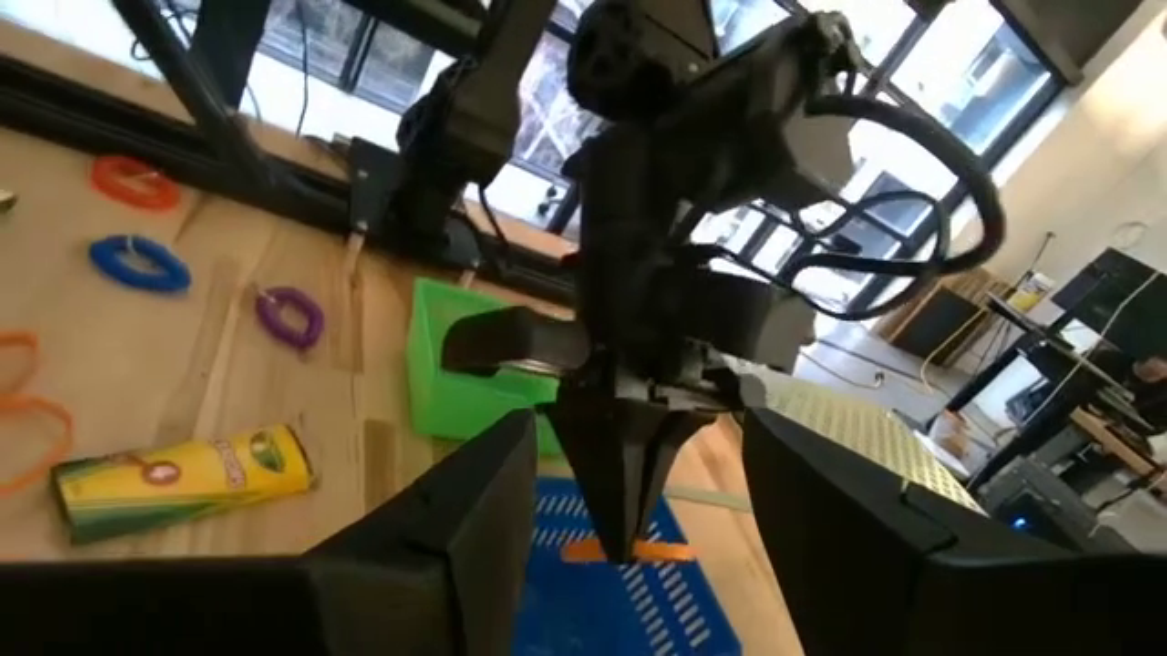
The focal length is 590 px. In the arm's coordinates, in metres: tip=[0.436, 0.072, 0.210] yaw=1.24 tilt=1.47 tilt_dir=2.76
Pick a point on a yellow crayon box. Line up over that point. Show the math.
Yellow crayon box: pixel (135, 491)
Spot straight below the gripper: below the picture
Offset right in the picture ≈ -0.136 m
Offset up in the picture ≈ 0.104 m
Picture right, in the arm's axes = (cos(yaw), sin(yaw)) = (cos(1.24), sin(1.24)) = (0.325, 0.946)
Picture up, in the arm's axes = (-sin(yaw), cos(yaw)) = (-0.946, 0.325)
Move = offset right × picture right + offset up × picture up = -0.136 × (0.325, 0.946) + 0.104 × (-0.946, 0.325) = (-0.143, -0.095) m
New position = tip + move = (0.436, 0.072) + (-0.143, -0.095) = (0.293, -0.023) m
Distance to move = √((-0.143)² + (-0.095)²) = 0.172 m
Already lined up (within 0.02 m)? 0.172 ≥ 0.02, so no
